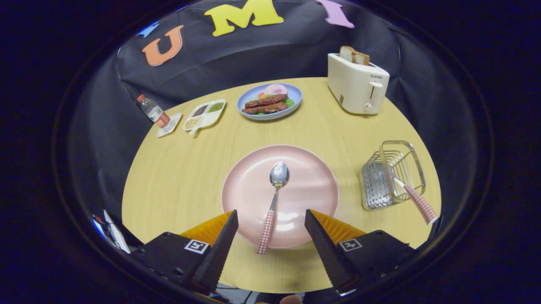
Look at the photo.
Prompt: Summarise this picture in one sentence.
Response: A gripper reaches over a light wooden table set with a spoon on a pink plate, a plate of food, a toaster, a wire basket and a few other items.

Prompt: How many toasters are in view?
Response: Just one

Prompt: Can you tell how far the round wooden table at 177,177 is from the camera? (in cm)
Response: 28.3 centimeters

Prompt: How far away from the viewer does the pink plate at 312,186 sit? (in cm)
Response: 22.0 centimeters

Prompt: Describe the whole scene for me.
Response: A light wooden table holds a pink plate with a spoon on it, a blue plate of food, a small divided dish, a bottle, a white toaster with bread in it, and a metal wire basket with a checkered-handled utensil. Behind the table is a dark cloth with colourful letters on it. Two dark gripper fingers with orange parts reach in from the bottom of the view.

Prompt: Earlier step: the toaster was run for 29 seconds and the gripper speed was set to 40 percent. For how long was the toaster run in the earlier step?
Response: The toaster was run for 29 seconds.

